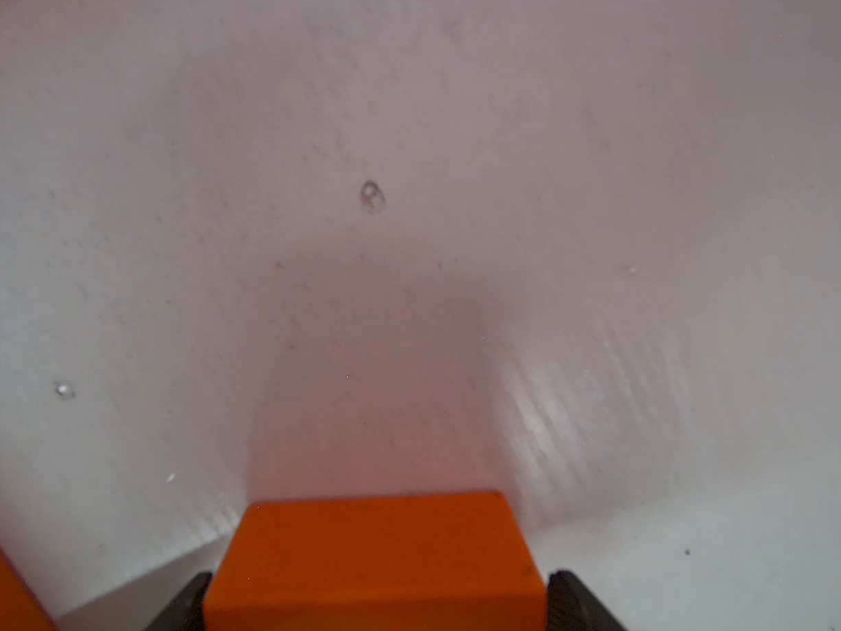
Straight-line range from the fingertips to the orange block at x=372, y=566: 0.6 in.
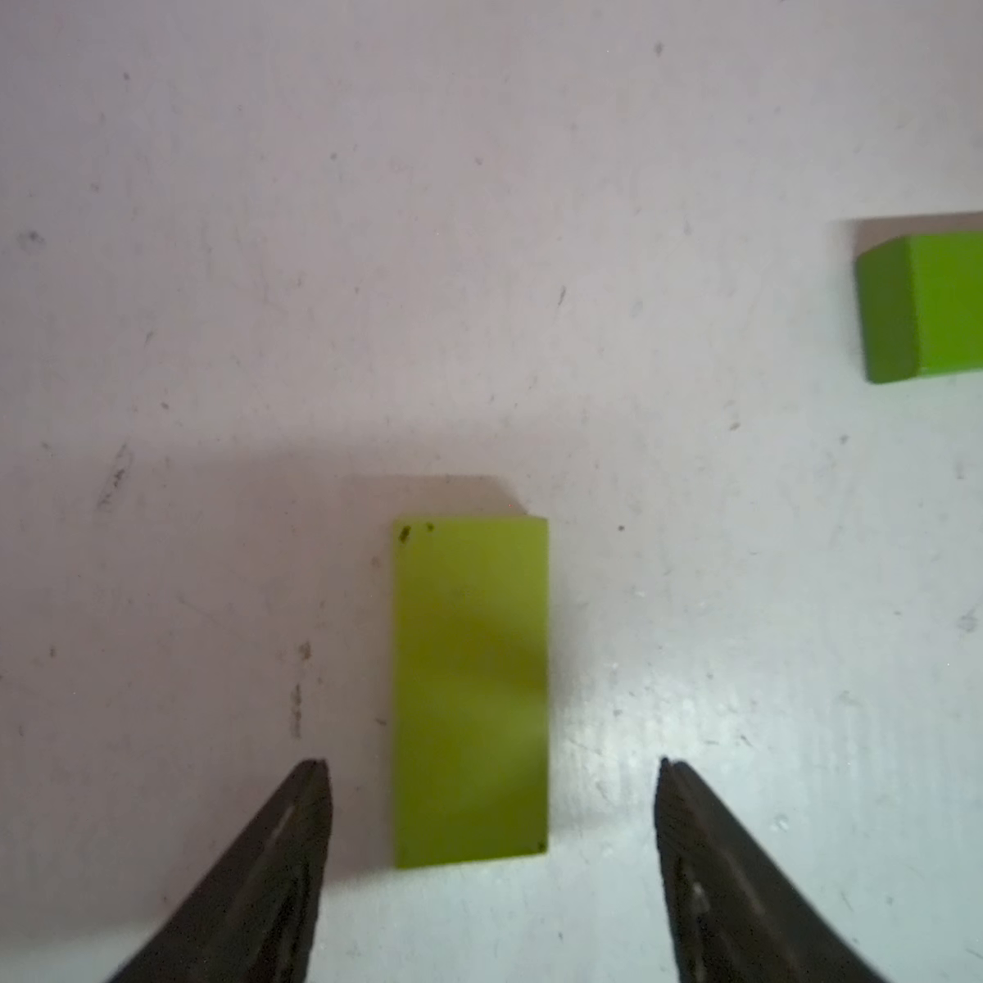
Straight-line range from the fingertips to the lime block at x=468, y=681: 0.7 in.
